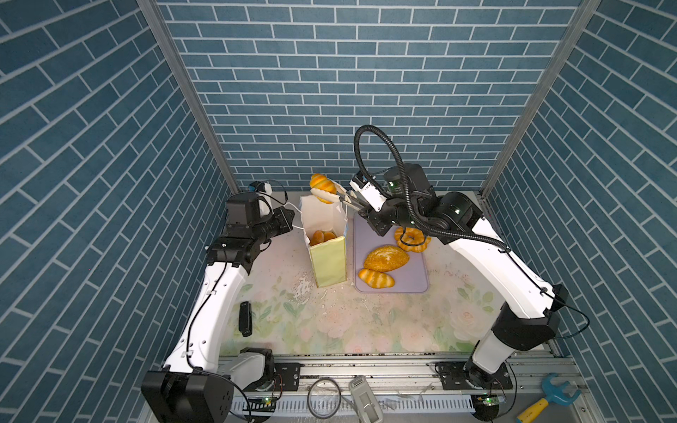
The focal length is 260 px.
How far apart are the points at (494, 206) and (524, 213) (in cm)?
22.0
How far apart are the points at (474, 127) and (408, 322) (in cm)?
78.4
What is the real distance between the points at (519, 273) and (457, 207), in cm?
14.7
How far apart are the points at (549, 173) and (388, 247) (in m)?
0.60
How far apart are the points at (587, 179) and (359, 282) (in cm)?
75.4
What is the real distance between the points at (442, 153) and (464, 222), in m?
0.78
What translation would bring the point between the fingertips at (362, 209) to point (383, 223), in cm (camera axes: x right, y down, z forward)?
4.3, 3.3, -8.6
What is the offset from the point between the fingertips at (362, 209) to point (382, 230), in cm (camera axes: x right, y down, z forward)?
4.3, 4.8, -8.5
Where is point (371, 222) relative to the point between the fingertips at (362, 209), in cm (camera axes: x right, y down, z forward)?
1.7, 3.1, -10.3
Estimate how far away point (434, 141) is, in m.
1.08
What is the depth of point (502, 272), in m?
0.42
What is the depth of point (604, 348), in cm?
68.8
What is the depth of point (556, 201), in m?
0.85
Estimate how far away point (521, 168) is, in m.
1.03
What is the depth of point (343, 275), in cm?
91.5
